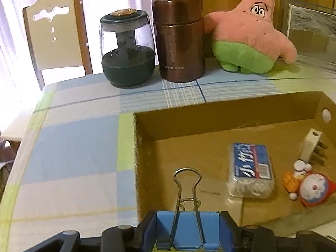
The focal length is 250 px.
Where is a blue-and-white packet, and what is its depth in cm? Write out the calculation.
Pixel: (251, 171)
Opposite edges: (229, 169), (272, 172)
Span in the image = √((272 - 229)² + (172 - 169)²) = 43 px
Real span ≈ 5.6 cm
Depth = focal length × real span / span in the image = 250 × 5.6 / 43 = 32.6 cm
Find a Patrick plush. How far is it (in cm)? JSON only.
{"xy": [249, 33], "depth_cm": 48.7}
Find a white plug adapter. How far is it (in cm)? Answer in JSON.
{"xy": [311, 144], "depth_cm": 33.7}
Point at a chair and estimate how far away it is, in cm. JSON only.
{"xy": [56, 33], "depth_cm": 99.4}
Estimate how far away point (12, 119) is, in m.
1.462
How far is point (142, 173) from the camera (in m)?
0.334
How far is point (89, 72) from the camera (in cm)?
111.1
